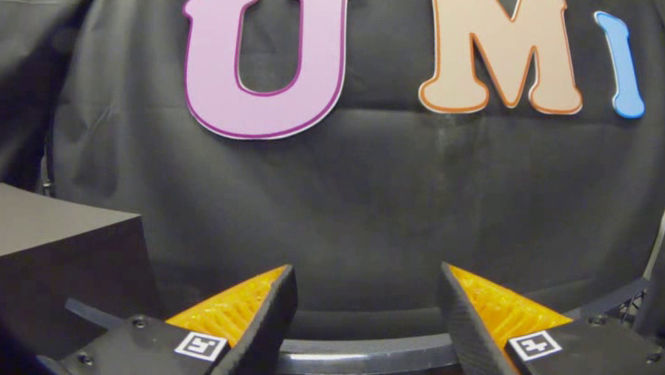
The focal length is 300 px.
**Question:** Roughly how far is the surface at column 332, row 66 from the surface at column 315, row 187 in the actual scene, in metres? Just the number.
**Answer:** 0.18

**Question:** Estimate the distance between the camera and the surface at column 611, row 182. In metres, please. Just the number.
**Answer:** 0.38

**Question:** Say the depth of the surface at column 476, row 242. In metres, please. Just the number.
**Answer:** 0.41

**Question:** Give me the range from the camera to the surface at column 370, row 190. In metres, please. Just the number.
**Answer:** 0.40

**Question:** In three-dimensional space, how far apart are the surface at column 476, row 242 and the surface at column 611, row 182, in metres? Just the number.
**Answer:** 0.32

